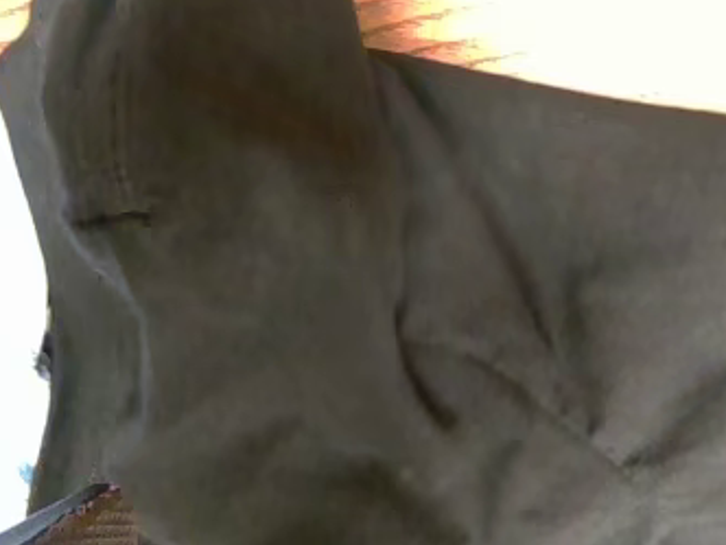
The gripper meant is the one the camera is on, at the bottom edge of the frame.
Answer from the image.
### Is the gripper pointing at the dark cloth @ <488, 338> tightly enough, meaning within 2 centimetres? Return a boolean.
false

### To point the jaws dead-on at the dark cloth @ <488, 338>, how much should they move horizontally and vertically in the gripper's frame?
0.7 centimetres to the right; 4.2 centimetres down

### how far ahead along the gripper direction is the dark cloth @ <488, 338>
11.9 centimetres

